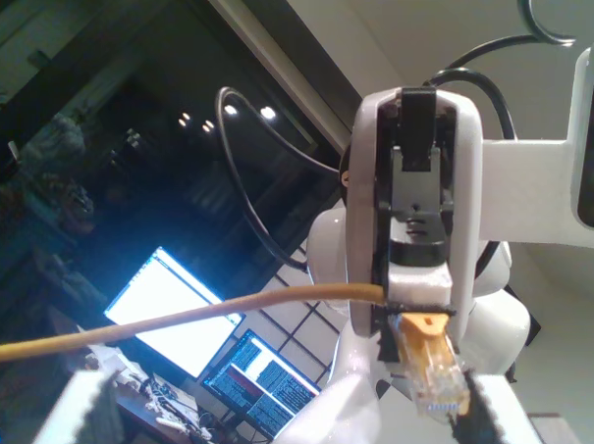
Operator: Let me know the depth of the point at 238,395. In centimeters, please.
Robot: about 265.0 centimeters
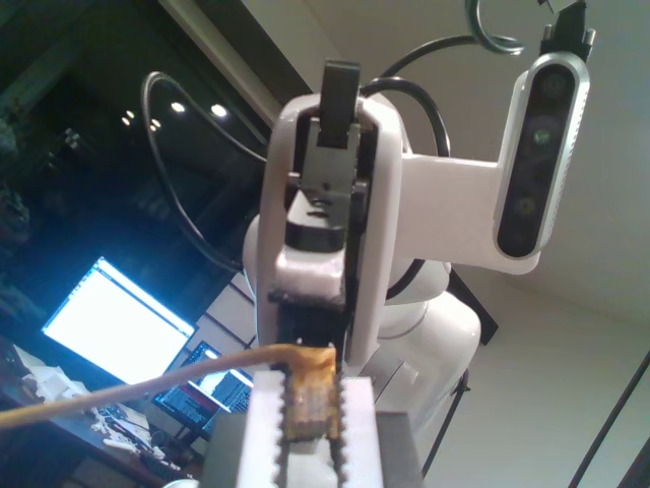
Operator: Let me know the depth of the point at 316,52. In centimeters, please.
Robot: about 306.7 centimeters
